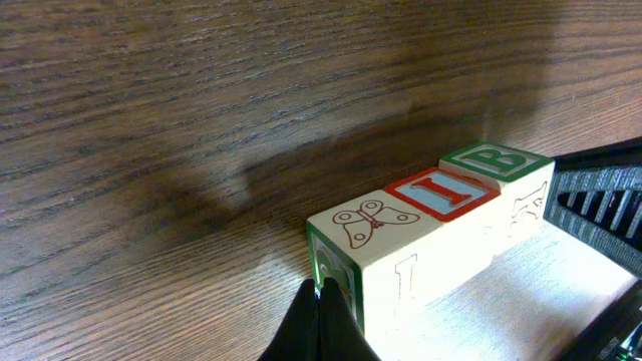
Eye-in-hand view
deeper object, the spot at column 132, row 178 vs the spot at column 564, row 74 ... the spot at column 564, row 74
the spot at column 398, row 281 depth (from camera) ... 91 mm
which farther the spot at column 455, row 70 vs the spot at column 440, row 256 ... the spot at column 455, row 70
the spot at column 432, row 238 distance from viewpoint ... 93 mm
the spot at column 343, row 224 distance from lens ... 101 mm
